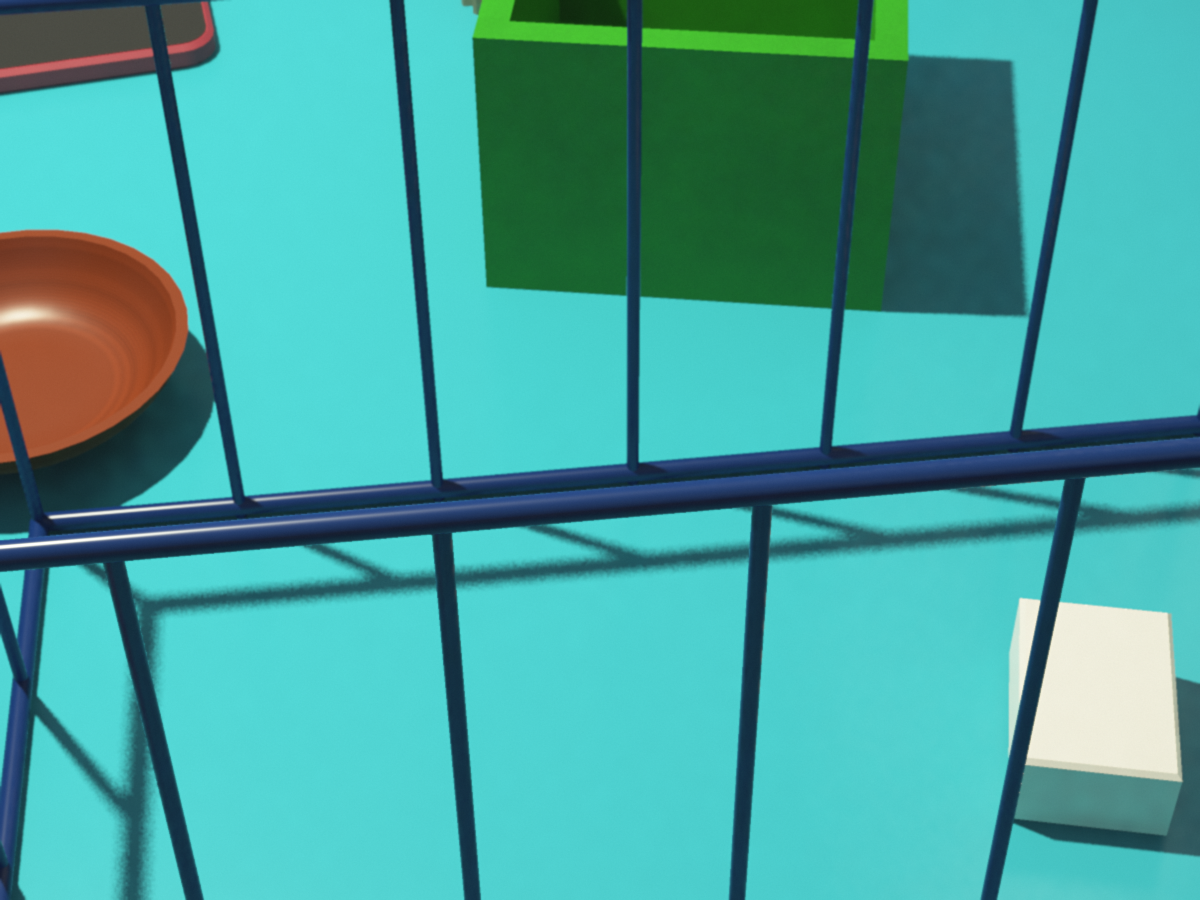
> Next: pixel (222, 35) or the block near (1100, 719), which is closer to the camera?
the block near (1100, 719)
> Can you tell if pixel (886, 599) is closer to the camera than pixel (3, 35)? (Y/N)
Y
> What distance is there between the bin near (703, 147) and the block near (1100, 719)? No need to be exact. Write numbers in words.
eighteen centimetres
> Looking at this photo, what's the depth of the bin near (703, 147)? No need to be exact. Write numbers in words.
fifty-three centimetres
